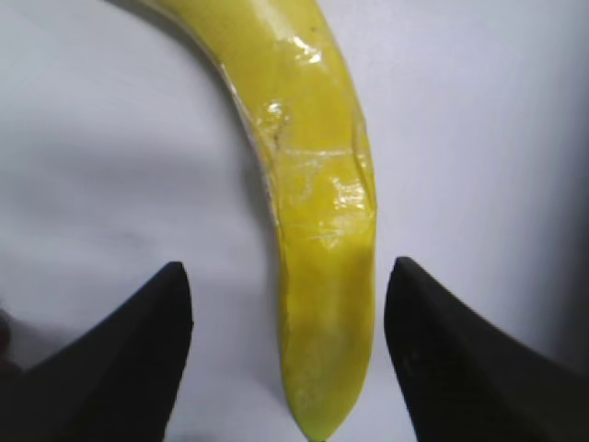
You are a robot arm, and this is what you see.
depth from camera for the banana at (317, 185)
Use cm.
12.0 centimetres

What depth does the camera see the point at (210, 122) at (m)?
0.141 metres

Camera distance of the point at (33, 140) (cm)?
13.8 centimetres

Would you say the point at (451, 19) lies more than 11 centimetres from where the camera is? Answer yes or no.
Yes

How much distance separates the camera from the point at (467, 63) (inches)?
5.7 inches

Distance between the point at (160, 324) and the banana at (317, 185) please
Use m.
0.052 metres

